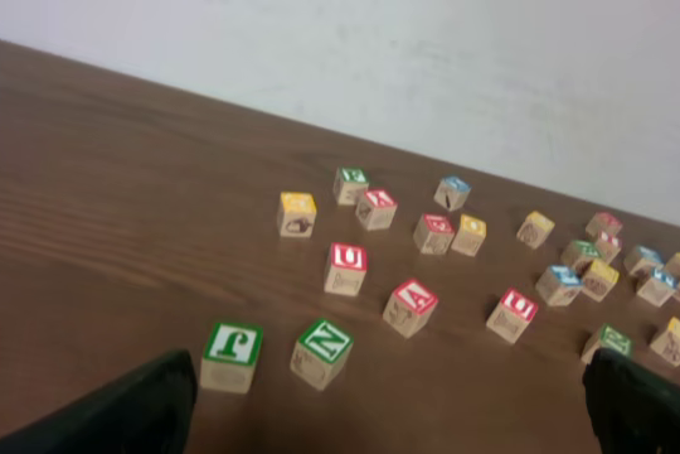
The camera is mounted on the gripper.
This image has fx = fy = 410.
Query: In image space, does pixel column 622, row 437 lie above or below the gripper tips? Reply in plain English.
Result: In the camera image, pixel column 622, row 437 is below the gripper tips.
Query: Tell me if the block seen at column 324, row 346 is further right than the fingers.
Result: No.
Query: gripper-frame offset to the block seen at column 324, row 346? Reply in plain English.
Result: The fingertips will meet the block seen at column 324, row 346 after a gripper-frame move of 1.6 inches left, 4.5 inches down and 5.3 inches forward.
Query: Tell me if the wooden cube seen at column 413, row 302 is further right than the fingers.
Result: Yes.
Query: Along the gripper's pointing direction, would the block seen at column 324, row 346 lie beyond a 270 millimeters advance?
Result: No.
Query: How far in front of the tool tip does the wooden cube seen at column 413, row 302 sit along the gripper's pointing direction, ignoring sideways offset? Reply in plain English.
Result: In the pointing direction, the distance still to close between the jaws and the wooden cube seen at column 413, row 302 is 7.7 inches.
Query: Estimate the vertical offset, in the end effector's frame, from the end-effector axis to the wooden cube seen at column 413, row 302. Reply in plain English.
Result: For the arm to point straight at the wooden cube seen at column 413, row 302, its up/down shift in the end effector's frame is 4.9 inches down.
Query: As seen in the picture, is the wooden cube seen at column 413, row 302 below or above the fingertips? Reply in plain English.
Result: In the picture, the wooden cube seen at column 413, row 302 is above the fingertips.
